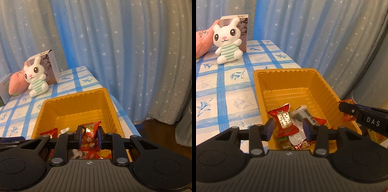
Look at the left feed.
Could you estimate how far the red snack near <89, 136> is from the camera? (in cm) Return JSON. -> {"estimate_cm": 12.8}
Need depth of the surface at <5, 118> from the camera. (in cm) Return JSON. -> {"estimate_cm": 39.7}
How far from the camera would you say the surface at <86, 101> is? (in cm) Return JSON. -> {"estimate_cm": 36.2}
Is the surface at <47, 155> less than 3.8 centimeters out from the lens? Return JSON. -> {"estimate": false}
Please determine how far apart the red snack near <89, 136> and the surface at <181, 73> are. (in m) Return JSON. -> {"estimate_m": 1.031}
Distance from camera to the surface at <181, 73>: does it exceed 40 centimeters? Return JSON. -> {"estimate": true}
